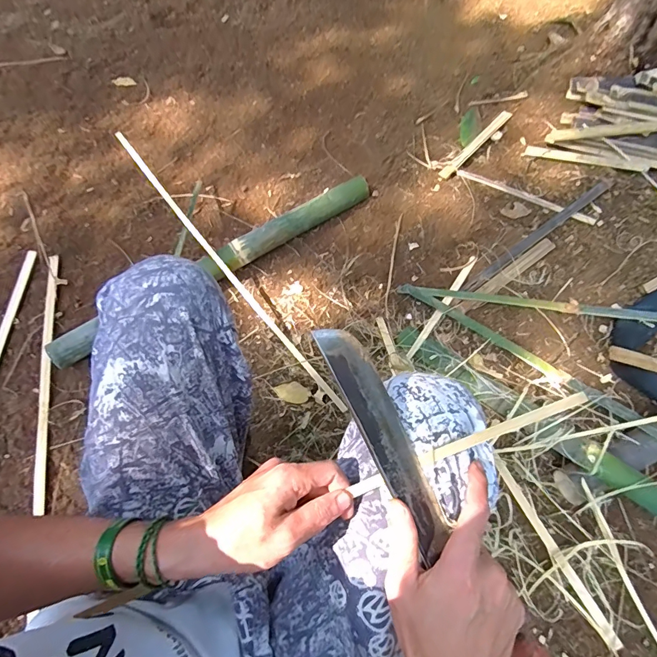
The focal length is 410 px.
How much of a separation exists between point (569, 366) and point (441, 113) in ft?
2.369

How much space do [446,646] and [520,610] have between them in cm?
6.5

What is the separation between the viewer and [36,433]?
0.815m

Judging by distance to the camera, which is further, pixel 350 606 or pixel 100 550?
pixel 350 606

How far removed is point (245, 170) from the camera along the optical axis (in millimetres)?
1110

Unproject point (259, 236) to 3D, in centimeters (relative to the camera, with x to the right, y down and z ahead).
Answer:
(-14.9, -19.7, 91.1)

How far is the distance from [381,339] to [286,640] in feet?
1.842

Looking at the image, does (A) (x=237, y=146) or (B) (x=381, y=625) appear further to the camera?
(A) (x=237, y=146)

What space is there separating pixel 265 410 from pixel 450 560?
1.825ft

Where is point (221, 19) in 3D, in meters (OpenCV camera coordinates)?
(-0.348, -1.014, 1.425)

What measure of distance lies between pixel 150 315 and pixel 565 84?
111.0cm

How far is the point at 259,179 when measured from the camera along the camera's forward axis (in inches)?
42.71

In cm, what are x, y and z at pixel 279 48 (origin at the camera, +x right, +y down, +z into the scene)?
(-14.7, -85.0, 130.8)

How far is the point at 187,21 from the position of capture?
1.421m

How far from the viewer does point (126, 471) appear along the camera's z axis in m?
0.405

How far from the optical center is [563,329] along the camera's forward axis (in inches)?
32.76

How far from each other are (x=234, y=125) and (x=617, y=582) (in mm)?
1325

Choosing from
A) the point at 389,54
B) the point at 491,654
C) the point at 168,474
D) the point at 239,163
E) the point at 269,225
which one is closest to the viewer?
the point at 491,654

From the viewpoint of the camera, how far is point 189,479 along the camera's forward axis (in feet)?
1.413

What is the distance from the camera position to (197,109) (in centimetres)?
120.9

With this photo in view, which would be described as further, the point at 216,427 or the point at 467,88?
the point at 467,88

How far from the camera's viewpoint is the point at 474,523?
0.985ft

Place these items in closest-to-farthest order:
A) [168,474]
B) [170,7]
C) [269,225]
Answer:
[168,474] → [269,225] → [170,7]
